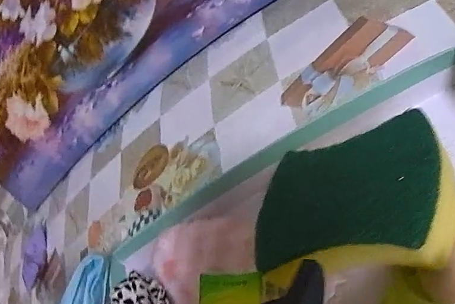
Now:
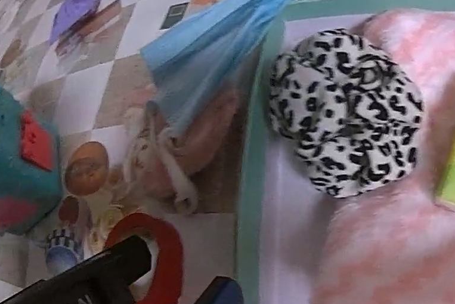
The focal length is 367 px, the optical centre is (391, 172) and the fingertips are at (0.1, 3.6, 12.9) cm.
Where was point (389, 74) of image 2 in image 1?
out of view
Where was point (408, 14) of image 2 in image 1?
[165, 236]
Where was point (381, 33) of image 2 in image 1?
[153, 264]
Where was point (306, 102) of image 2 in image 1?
out of view
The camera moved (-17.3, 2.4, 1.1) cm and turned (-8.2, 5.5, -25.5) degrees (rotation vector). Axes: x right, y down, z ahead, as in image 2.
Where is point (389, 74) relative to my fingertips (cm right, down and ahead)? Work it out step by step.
Same point in image 1: out of view, so can't triangulate
Estimated depth ≈ 15.3 cm
Right of the camera = (x - centre x) · depth / focal length = (389 - 391) · 15.3 / 367 = -0.1 cm
Down from the camera = (y - centre y) · depth / focal length = (74 - 172) · 15.3 / 367 = -4.1 cm
From the fingertips = (right, down, depth) - fingertips = (-0.1, -4.1, 15.3) - (0.1, 3.6, 12.9) = (-0.2, -7.7, 2.4) cm
Between the fingers? no
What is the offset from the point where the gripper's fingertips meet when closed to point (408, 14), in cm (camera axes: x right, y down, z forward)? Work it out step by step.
Same point in image 1: (165, 236)
Lens distortion: too large to triangulate
Estimated depth ≈ 17.7 cm
Right of the camera ≈ 0.9 cm
Down from the camera ≈ -8.1 cm
From the fingertips = (right, down, depth) - fingertips = (0.9, -8.1, 17.7) - (0.1, 3.6, 12.9) = (0.8, -11.7, 4.8) cm
Between the fingers? no
